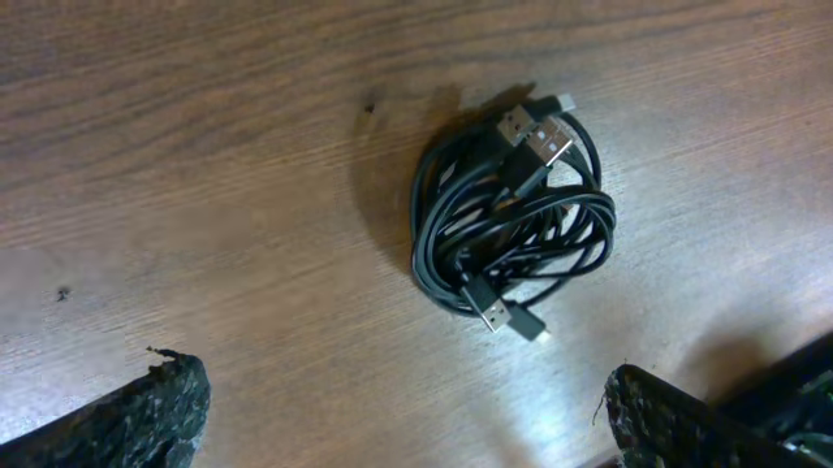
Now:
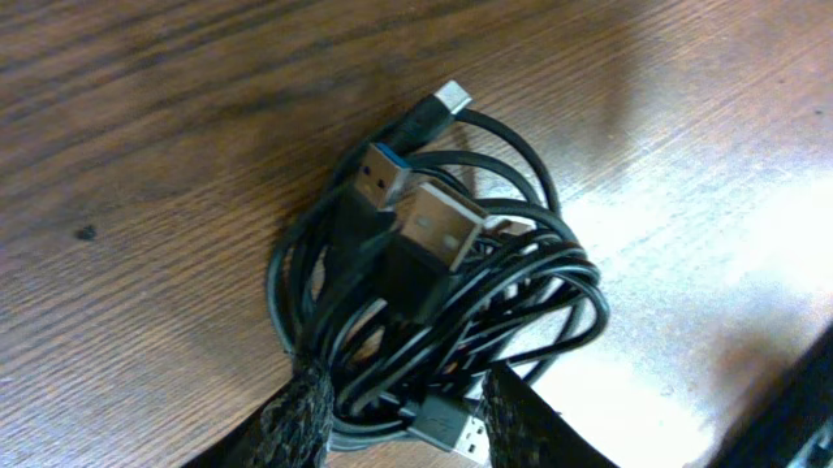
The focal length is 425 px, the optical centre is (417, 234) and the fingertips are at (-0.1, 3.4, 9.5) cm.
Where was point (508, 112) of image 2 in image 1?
[605, 97]
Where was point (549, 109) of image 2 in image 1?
[632, 102]
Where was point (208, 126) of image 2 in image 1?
[443, 65]
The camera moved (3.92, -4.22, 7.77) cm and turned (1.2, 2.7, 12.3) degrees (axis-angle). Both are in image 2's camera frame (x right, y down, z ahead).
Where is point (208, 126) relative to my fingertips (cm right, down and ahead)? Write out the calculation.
In image 1: (443, 65)
Lens distortion: small
With the camera's turn undone = (443, 65) rotated by (-1.2, -2.7, -12.3) degrees = (388, 76)
Parallax in x = 388 - 208 = 180 px
Pixels from centre = 388 - 417 = -29 px
Depth = (focal length * move right - pixels from centre * move ahead) / parallax = (425 * 3.92 - (-29) * 7.77) / 180 = (1666 - (-225.33)) / 180 = 1891.33 / 180 = 10.5 cm
Right of the camera = (x - centre x) * depth / focal length = (208 - 417) * 10.5 / 425 = -5.2 cm
Down from the camera = (y - centre y) * depth / focal length = (126 - 234) * 10.5 / 425 = -2.7 cm
Offset = (right, down, depth) - fingertips = (-5.2, -2.7, 10.5) - (-0.1, 3.4, 9.5) = (-5.1, -6.1, 1.0) cm
If I closed now, would that point be between the fingertips? no
